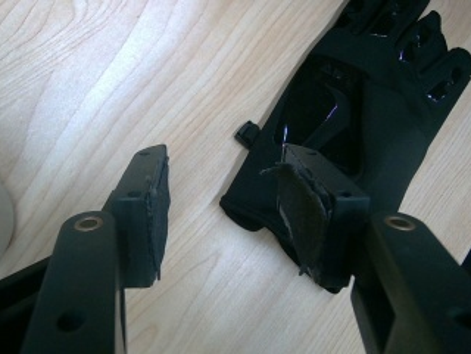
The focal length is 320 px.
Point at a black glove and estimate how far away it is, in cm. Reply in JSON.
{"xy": [371, 95], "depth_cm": 18.7}
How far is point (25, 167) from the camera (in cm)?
16.4
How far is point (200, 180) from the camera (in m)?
0.179
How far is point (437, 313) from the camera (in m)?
0.051
